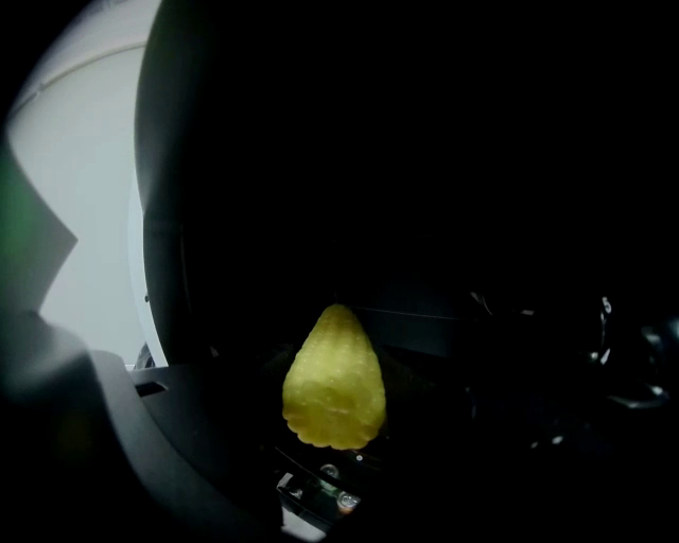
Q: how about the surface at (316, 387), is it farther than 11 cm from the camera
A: nope
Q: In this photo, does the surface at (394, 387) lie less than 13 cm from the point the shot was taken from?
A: yep
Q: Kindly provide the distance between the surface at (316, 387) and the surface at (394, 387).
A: approximately 4.1 cm
